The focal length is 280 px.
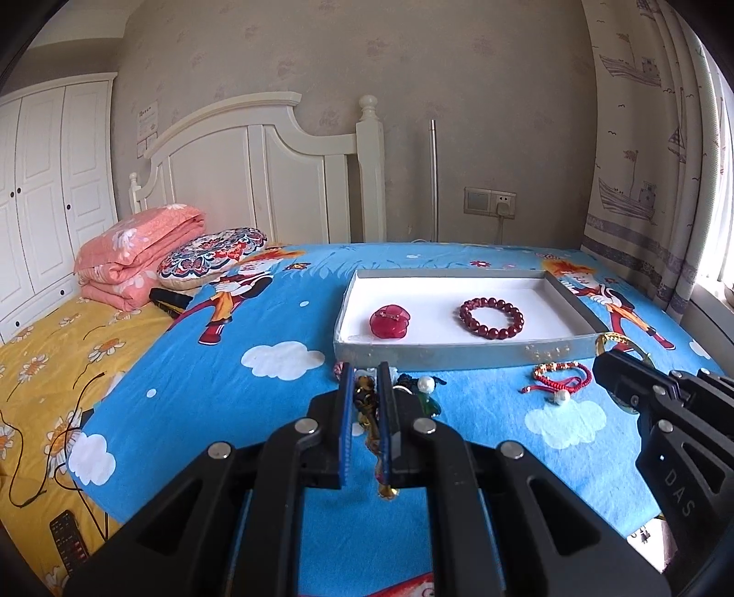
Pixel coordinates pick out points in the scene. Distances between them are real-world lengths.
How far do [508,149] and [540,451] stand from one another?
2.856 feet

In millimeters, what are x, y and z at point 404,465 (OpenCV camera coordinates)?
(10, 44, 67)

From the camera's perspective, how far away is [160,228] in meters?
0.866

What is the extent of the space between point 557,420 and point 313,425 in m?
0.202

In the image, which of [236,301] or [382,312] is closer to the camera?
[382,312]

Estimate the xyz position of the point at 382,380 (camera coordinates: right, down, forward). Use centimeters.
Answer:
(0.6, 2.9, 10.4)

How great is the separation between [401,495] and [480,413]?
0.090m

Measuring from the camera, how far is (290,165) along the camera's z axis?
891mm

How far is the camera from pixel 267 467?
2.38 inches

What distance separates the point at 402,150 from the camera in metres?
0.815

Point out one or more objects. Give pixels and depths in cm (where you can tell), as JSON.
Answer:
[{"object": "red bead bracelet", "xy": [491, 318]}, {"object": "bed", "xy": [193, 395], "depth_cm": 22.0}, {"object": "grey tray", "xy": [459, 356], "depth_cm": 23.2}, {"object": "gold link chain", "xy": [367, 409]}]

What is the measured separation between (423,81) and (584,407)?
3.093 ft

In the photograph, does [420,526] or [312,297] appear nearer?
[420,526]

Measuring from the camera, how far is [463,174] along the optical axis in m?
0.796

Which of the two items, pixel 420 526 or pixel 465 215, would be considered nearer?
pixel 420 526

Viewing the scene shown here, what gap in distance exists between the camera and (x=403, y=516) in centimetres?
13.1

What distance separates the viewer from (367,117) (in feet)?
2.438

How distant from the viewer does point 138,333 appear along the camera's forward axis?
24.27 inches
